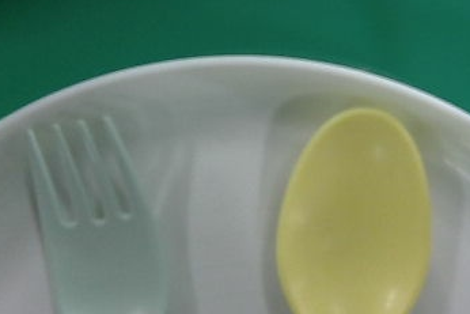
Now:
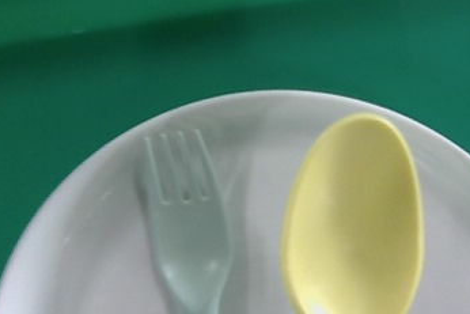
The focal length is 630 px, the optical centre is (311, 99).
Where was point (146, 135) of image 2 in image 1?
[29, 127]
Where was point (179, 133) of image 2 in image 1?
[81, 123]
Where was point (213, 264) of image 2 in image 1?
[139, 313]
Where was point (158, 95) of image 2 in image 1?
[60, 66]
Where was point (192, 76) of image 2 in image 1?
[107, 38]
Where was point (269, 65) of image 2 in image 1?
[219, 19]
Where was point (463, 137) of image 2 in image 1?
out of view
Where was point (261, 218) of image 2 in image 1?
[211, 241]
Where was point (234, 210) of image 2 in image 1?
[170, 230]
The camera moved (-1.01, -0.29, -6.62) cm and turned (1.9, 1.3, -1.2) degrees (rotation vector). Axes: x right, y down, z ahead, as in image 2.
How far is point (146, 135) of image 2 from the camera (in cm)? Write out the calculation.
Match in image 1: (29, 127)
Lens distortion: small
Without the rotation = (29, 127) rotated by (-1.9, -1.3, 1.2) degrees = (10, 142)
Parallax in x = 10 - 146 = -136 px
Pixels from centre = 10 - 311 = -301 px
Depth = (focal length · move right - pixels from centre · move ahead) / parallax = (630 · (-1.01) - (-301) · (-6.62)) / (-136) = (-636.3 - 1992.62) / (-136) = -2628.92 / (-136) = 19.3 cm
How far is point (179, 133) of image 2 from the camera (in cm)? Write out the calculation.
Match in image 1: (81, 123)
Lens distortion: small
Without the rotation = (81, 123) rotated by (-1.9, -1.3, 1.2) degrees = (64, 139)
Parallax in x = 64 - 179 = -115 px
Pixels from centre = 64 - 311 = -247 px
Depth = (focal length · move right - pixels from centre · move ahead) / parallax = (630 · (-1.01) - (-247) · (-6.62)) / (-115) = (-636.3 - 1635.14) / (-115) = -2271.44 / (-115) = 19.8 cm
